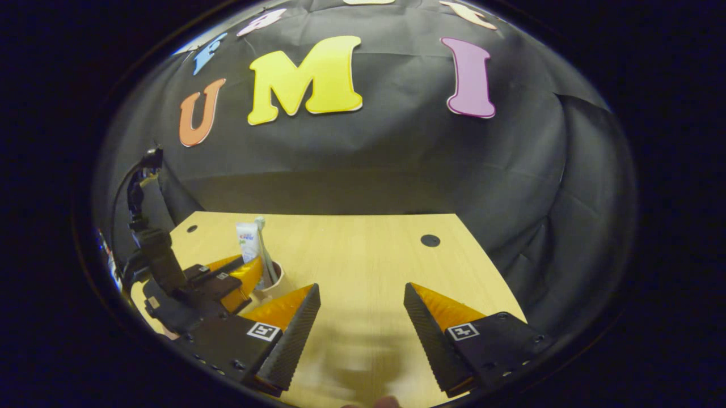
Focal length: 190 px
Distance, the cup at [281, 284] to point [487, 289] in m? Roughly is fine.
0.38
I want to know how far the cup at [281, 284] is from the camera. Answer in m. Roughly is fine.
0.23
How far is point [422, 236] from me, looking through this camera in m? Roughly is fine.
0.45
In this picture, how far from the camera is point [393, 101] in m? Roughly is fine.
0.37
